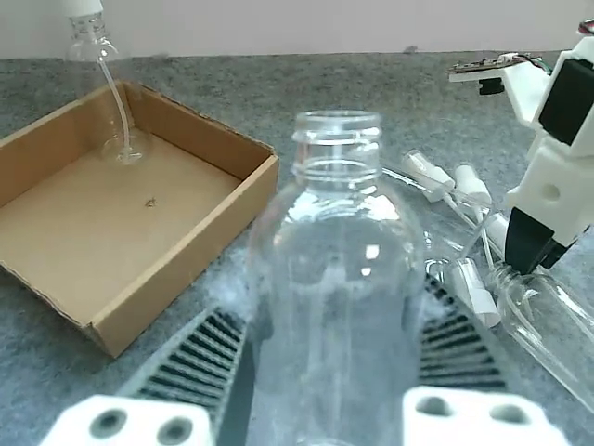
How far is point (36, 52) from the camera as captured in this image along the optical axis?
397 mm

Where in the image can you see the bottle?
(336, 280)

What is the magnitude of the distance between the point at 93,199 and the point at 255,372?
0.760ft

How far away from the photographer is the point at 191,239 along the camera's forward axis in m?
0.229

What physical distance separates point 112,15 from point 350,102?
23.1cm

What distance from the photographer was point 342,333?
0.342 feet

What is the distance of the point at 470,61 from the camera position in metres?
0.448

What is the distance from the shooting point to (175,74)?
0.402 meters

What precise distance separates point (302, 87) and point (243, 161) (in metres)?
0.140

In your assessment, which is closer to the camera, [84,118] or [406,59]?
[84,118]

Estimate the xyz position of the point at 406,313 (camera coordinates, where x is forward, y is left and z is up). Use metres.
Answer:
(0.105, -0.028, -0.023)

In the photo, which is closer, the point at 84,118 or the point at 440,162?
the point at 84,118

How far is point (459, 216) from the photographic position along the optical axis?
0.308 m

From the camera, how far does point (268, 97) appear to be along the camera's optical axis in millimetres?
390

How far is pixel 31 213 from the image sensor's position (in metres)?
0.282

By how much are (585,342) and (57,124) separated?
1.201 ft

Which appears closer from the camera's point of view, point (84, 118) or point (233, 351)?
point (233, 351)

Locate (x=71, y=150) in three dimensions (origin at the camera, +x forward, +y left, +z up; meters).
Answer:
(0.309, 0.165, 0.053)
